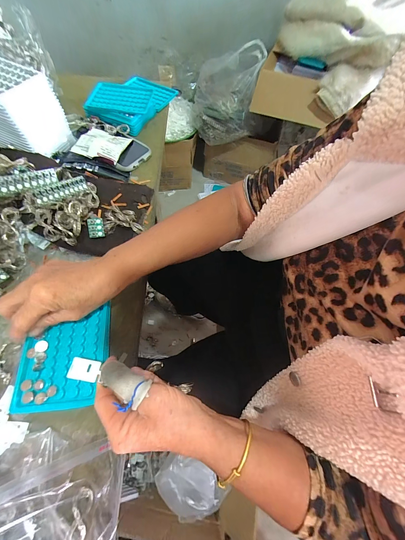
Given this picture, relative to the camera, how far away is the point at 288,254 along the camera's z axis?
31.2 centimetres

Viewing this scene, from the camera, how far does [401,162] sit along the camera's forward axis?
16.6 cm

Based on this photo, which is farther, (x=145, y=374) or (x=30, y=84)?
(x=30, y=84)

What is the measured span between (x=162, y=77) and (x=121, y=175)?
1237 mm

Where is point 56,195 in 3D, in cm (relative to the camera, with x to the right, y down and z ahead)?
(-21.3, -10.9, 32.6)

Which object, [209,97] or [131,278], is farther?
[209,97]

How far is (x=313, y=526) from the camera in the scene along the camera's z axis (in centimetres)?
21.5

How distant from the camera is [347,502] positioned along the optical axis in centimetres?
22.2

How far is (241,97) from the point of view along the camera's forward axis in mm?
1005

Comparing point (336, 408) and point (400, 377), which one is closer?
point (400, 377)

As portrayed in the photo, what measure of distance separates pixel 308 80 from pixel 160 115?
3.045 feet

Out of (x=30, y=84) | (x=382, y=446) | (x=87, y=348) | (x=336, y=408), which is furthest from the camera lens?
(x=30, y=84)

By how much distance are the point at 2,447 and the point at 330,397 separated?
1.171 ft

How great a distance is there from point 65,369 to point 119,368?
0.09 meters

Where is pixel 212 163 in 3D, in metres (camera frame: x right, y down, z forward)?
(0.061, -0.639, 1.340)

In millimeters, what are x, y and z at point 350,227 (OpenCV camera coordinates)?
(143, -41, 218)

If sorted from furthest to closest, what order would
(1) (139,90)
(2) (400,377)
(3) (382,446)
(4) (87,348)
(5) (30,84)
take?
1. (1) (139,90)
2. (5) (30,84)
3. (4) (87,348)
4. (3) (382,446)
5. (2) (400,377)

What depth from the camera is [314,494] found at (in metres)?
0.22

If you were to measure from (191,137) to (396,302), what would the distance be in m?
1.24

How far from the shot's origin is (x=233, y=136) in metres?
1.17

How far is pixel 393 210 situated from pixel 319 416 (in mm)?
214

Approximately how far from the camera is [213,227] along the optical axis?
1.079 ft

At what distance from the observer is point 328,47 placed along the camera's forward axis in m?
0.87
